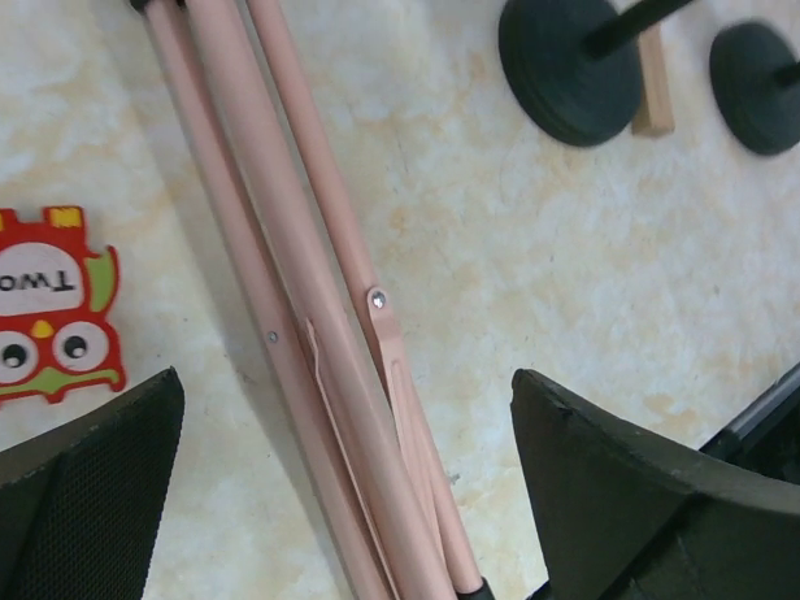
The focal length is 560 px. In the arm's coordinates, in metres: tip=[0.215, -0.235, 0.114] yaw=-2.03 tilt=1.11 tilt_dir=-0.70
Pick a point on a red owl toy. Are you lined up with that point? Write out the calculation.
Red owl toy: at (37, 308)
Going straight down, the gripper lands at: (242, 397)
Gap right in the picture ~ -0.080 m
Gap up in the picture ~ 0.029 m
Picture right, in the arm's axes = (cos(yaw), sin(yaw)) = (cos(-2.03), sin(-2.03)) = (-0.443, -0.896)
Picture up, in the arm's axes = (-sin(yaw), cos(yaw)) = (0.896, -0.443)
Move = gap right * picture right + gap up * picture up = -0.080 * (-0.443, -0.896) + 0.029 * (0.896, -0.443) = (0.061, 0.059) m
Target = tip + move = (0.215, -0.235) + (0.061, 0.059) = (0.276, -0.176) m
Length of the move = sqrt(0.061**2 + 0.059**2) = 0.085 m
Lined up (within 0.02 m)? 0.085 >= 0.02, so no
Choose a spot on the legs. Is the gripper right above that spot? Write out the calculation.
Legs: at (308, 299)
Going straight down, the gripper lands at: (242, 397)
Gap right in the picture ~ 0.009 m
Gap up in the picture ~ 0.034 m
Picture right, in the arm's axes = (cos(yaw), sin(yaw)) = (cos(-2.03), sin(-2.03)) = (-0.443, -0.896)
Picture up, in the arm's axes = (-sin(yaw), cos(yaw)) = (0.896, -0.443)
Move = gap right * picture right + gap up * picture up = 0.009 * (-0.443, -0.896) + 0.034 * (0.896, -0.443) = (0.026, -0.023) m
Target = tip + move = (0.215, -0.235) + (0.026, -0.023) = (0.241, -0.258) m
Length of the move = sqrt(0.026**2 + (-0.023)**2) = 0.035 m
Lined up (within 0.02 m)? 0.035 >= 0.02, so no
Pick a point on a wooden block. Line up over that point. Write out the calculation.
Wooden block: at (651, 85)
Going straight down, the gripper lands at: (242, 397)
Gap right in the picture ~ 0.264 m
Gap up in the picture ~ 0.210 m
Picture right, in the arm's axes = (cos(yaw), sin(yaw)) = (cos(-2.03), sin(-2.03)) = (-0.443, -0.896)
Picture up, in the arm's axes = (-sin(yaw), cos(yaw)) = (0.896, -0.443)
Move = gap right * picture right + gap up * picture up = 0.264 * (-0.443, -0.896) + 0.210 * (0.896, -0.443) = (0.071, -0.330) m
Target = tip + move = (0.215, -0.235) + (0.071, -0.330) = (0.286, -0.565) m
Length of the move = sqrt(0.071**2 + (-0.330)**2) = 0.338 m
Lined up already (within 0.02 m)? 0.338 >= 0.02, so no
